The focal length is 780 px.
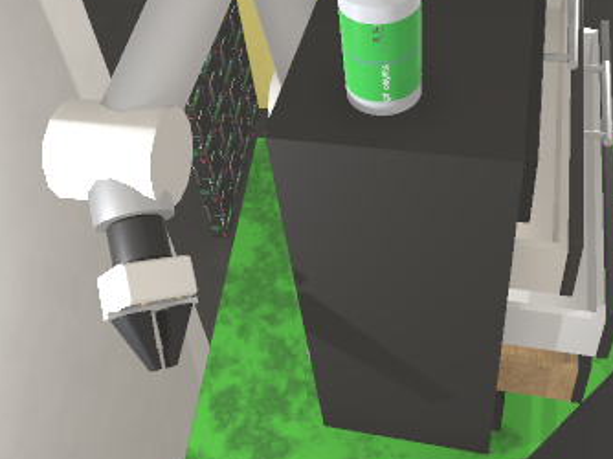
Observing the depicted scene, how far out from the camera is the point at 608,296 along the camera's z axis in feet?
2.507

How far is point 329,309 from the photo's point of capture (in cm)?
82.1

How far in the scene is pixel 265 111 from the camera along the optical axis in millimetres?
2691

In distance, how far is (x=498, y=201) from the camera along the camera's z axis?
0.633m

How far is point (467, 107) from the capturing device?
25.19 inches

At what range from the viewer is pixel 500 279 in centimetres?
71.4

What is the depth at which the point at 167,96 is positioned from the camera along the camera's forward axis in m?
0.742
